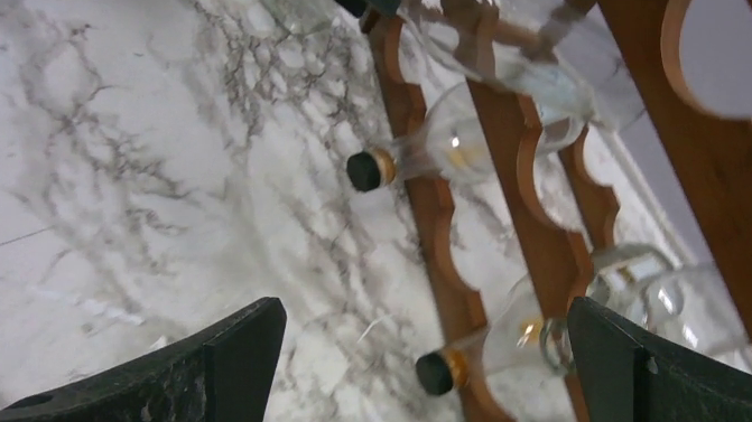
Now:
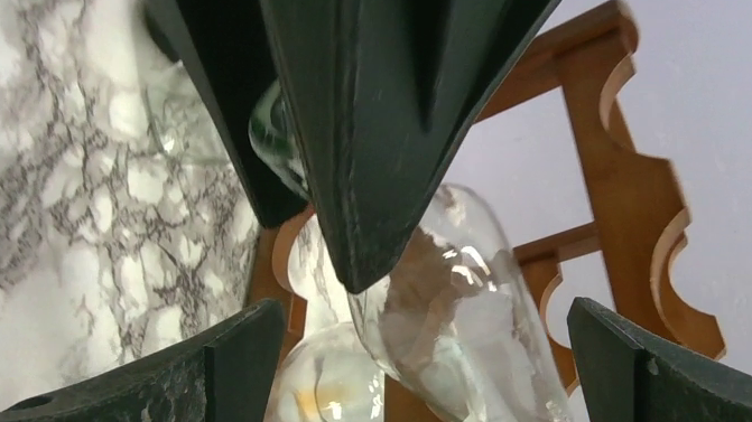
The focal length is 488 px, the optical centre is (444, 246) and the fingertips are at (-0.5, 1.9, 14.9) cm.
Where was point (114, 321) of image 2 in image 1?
[316, 137]
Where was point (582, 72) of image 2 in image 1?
out of view
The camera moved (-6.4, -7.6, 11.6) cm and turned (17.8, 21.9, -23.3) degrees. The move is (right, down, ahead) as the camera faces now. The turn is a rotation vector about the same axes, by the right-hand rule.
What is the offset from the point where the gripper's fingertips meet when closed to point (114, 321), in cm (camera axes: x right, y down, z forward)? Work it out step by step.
Same point in image 1: (316, 137)
Lens distortion: small
With the camera's turn undone = (316, 137) rotated by (-17.8, -21.9, 23.3) degrees = (131, 194)
Shift in y = 194 - 321 = -127 px
Pixels from centre = 194 - 246 = -52 px
Depth = (focal length × move down - pixels from centre × move ahead) / shift = (488 × (-7.6) - (-52) × 11.6) / (-127) = (-3708.8 - (-603.2)) / (-127) = -3105.6 / (-127) = 24.5 cm
Right of the camera ≈ -16.8 cm
Down from the camera ≈ 3.9 cm
From the fingertips = (right, down, depth) - fingertips = (-16.8, 3.9, 24.5) - (-0.5, 1.9, 14.9) = (-16.3, 2.0, 9.6) cm
Between the fingers? no
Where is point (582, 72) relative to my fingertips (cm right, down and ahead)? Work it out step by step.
Same point in image 1: out of view, so can't triangulate
Estimated depth ≈ 24.9 cm
Right of the camera = (x - centre x) × depth / focal length = (582 - 444) × 24.9 / 488 = 7.0 cm
Down from the camera = (y - centre y) × depth / focal length = (72 - 246) × 24.9 / 488 = -8.9 cm
From the fingertips = (right, down, depth) - fingertips = (7.0, -8.9, 24.9) - (-0.5, 1.9, 14.9) = (7.5, -10.8, 10.0) cm
Between the fingers? no
